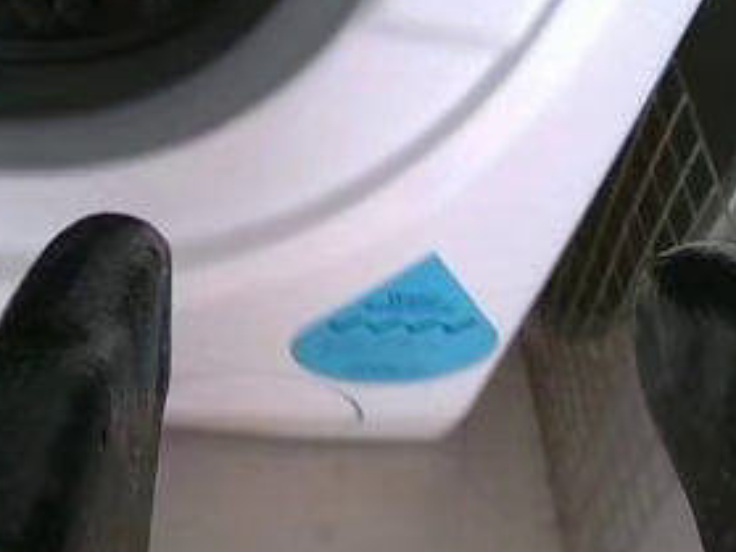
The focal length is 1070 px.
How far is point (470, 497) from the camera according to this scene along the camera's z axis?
683mm

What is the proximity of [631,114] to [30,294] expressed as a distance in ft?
1.18

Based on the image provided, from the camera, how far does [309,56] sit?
0.38 meters

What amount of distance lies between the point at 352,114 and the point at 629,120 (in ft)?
0.34

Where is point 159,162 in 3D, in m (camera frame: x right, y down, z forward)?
(-0.086, -0.047, 0.434)

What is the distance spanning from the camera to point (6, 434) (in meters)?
0.06

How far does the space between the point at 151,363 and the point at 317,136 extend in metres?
0.33

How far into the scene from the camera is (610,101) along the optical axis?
401 mm

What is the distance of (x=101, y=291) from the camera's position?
0.261ft

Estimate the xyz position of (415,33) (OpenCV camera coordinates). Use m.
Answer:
(0.016, -0.084, 0.373)

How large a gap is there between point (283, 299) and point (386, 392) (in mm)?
121

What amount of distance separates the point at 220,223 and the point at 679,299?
376mm

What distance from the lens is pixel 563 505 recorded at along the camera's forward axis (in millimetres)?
661

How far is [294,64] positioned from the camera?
1.273 feet

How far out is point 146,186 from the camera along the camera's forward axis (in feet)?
1.46

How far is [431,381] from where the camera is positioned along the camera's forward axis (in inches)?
23.21

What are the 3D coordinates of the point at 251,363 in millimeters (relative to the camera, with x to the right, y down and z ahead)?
(-63, 47, 573)
